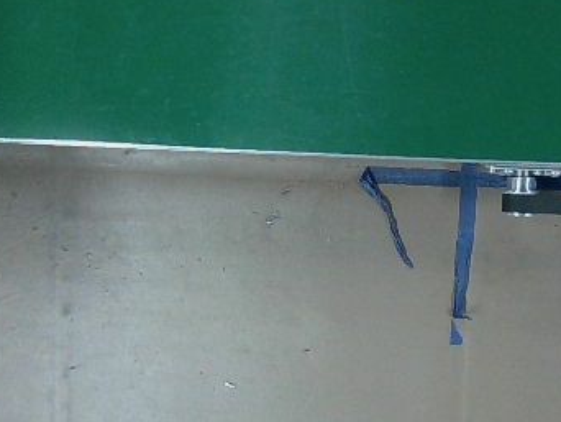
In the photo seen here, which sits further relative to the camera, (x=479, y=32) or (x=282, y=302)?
(x=282, y=302)

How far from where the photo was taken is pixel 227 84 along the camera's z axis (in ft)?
1.320

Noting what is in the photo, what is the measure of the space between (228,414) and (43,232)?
160mm

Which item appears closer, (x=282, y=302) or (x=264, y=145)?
(x=264, y=145)

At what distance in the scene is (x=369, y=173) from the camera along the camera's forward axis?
0.461 m

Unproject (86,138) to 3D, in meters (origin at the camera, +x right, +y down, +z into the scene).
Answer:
(-0.099, -0.037, 0.413)

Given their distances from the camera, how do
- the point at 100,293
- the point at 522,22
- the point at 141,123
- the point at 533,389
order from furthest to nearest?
the point at 100,293, the point at 533,389, the point at 141,123, the point at 522,22

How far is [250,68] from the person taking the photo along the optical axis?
0.401 m

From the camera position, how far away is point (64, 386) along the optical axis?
493 millimetres

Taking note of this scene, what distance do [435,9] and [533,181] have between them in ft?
0.338

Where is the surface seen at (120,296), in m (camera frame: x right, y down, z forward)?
(-0.098, 0.053, 0.486)

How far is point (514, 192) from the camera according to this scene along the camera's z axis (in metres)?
0.406

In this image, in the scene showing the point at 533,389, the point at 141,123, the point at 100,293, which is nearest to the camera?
the point at 141,123

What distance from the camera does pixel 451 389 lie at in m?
0.457

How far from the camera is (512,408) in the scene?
0.452m

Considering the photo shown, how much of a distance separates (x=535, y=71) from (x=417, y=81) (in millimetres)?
60

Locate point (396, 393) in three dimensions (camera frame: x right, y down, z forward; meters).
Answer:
(0.071, 0.113, 0.463)

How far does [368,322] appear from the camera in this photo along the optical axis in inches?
18.27

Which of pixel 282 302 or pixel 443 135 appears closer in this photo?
pixel 443 135

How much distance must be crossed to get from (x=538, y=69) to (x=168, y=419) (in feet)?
0.998

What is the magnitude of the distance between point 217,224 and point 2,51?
14.8cm

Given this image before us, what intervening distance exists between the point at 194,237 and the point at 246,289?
4.5 centimetres

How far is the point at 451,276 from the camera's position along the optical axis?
456 millimetres
